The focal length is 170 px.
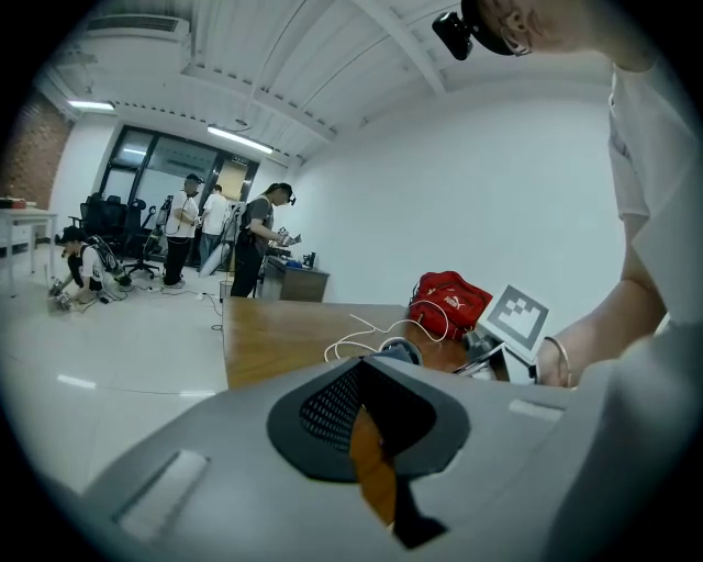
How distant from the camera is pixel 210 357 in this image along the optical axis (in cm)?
96.5

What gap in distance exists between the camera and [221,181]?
2.676m

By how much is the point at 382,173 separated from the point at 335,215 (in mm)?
707

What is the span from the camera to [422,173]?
113.1cm

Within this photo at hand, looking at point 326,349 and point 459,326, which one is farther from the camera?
point 459,326

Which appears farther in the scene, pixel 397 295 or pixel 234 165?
pixel 234 165

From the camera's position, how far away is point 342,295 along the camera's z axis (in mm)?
1594

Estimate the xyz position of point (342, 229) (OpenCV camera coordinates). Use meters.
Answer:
(-0.143, -0.525, 1.729)

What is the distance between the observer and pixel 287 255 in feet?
8.250

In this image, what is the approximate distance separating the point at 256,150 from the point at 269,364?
4277 mm

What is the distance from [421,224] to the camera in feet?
3.640

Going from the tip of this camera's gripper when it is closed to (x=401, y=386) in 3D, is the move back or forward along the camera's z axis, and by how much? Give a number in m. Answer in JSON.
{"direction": "back", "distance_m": 0.036}

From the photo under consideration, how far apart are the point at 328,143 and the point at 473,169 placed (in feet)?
7.749

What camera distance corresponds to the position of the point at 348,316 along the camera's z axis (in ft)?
1.996

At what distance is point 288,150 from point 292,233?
2043mm

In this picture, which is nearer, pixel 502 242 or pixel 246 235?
pixel 502 242

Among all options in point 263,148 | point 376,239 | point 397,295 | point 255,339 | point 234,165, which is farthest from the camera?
point 234,165

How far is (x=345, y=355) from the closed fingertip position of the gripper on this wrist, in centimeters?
26.5

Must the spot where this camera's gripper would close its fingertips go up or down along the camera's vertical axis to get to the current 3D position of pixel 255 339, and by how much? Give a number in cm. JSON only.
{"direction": "down", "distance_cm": 7.1}

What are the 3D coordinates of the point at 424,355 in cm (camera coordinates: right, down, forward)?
(20.1, 22.3, 43.9)

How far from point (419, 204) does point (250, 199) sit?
3.540 meters

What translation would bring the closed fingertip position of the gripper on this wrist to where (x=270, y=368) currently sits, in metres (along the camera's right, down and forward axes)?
(-0.149, 0.095, 0.128)

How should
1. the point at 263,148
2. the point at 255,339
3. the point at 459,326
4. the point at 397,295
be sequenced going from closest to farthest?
the point at 255,339 < the point at 459,326 < the point at 397,295 < the point at 263,148

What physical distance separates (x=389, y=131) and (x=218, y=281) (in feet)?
11.141

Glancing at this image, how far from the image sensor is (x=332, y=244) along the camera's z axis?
1816 millimetres

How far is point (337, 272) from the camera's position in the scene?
1.684 m

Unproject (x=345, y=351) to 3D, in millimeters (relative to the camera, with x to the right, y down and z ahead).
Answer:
(-23, 167, 360)
